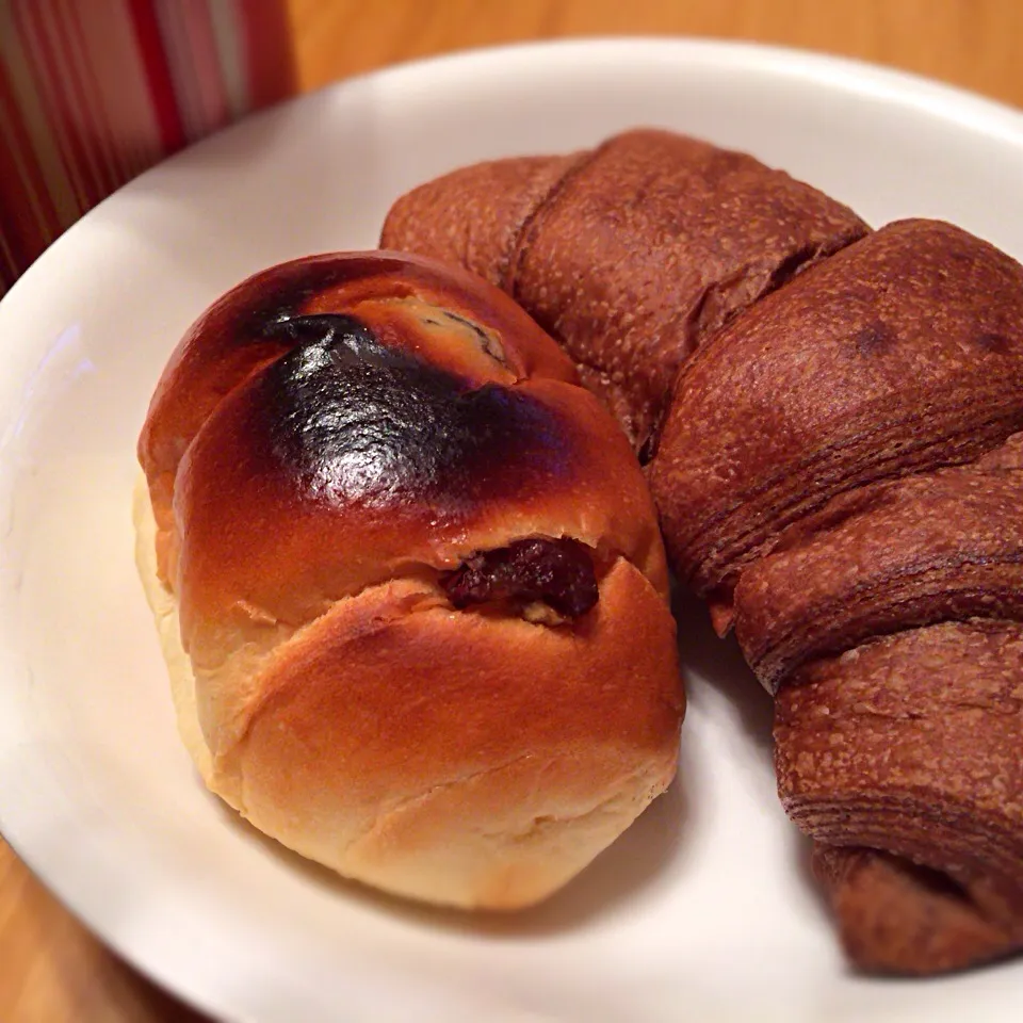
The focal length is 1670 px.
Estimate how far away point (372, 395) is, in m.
0.246
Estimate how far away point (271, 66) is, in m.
0.344
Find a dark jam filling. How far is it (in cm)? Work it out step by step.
Location: (528, 577)
Edge pixels: (441, 578), (596, 575)
Size in pixels = √((596 − 441)² + (578 − 575)²) = 155 px
Physical size ≈ 2.2 cm
Depth = focal length × physical size / size in pixels = 1670 × 2.2 / 155 = 23.7 cm
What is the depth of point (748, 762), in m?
0.276
